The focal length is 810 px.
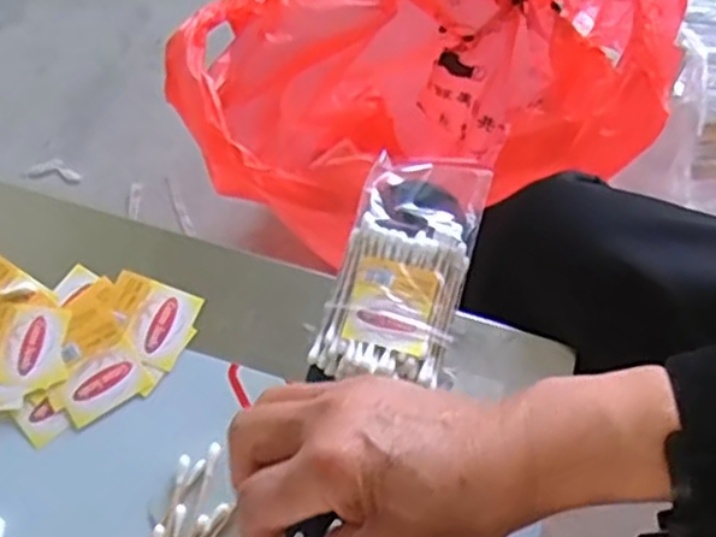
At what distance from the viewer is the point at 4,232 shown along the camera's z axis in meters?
0.423

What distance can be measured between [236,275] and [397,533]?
16.5 centimetres

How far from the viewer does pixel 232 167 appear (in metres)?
0.640

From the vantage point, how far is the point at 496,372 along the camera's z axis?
39.4 cm

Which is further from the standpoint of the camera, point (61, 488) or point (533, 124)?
point (533, 124)

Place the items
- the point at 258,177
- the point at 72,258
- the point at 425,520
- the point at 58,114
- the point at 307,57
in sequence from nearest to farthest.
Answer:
the point at 425,520, the point at 72,258, the point at 258,177, the point at 307,57, the point at 58,114

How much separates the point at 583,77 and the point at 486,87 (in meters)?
0.131

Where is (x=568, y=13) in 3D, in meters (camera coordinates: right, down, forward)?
(0.188, -0.227, 0.715)

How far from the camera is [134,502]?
37.5 centimetres

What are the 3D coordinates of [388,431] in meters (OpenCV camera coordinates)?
(0.011, 0.061, 0.303)

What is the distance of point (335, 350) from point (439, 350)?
0.050 metres

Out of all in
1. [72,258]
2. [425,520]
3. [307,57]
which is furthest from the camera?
[307,57]

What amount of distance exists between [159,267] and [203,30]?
12.75 inches

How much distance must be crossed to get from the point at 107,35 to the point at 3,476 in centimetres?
76.9

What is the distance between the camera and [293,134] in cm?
89.8

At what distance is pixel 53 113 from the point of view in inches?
38.50

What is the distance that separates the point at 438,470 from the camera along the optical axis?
0.295 metres

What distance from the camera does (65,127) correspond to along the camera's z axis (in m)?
0.968

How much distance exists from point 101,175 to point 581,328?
0.693 m

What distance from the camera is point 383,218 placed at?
0.411 metres

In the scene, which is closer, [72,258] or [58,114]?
[72,258]

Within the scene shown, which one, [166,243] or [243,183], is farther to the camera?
[243,183]

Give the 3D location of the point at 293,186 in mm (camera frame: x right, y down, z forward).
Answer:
(-51, -64, 640)
